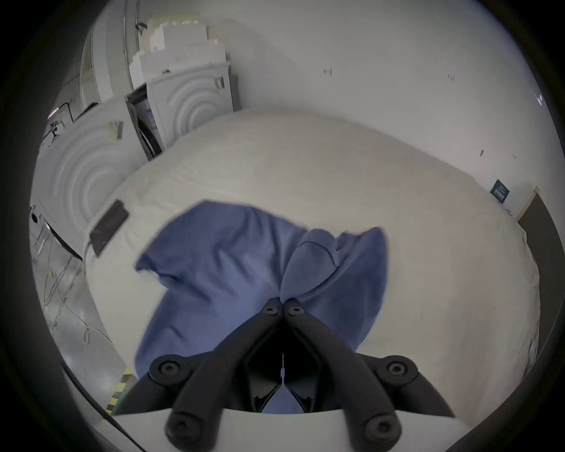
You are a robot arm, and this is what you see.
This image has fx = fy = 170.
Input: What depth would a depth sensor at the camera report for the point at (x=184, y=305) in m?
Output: 0.201
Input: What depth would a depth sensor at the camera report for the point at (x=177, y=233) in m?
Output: 0.268
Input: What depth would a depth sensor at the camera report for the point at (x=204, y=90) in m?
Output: 0.648
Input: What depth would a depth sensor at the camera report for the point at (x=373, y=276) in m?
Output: 0.213
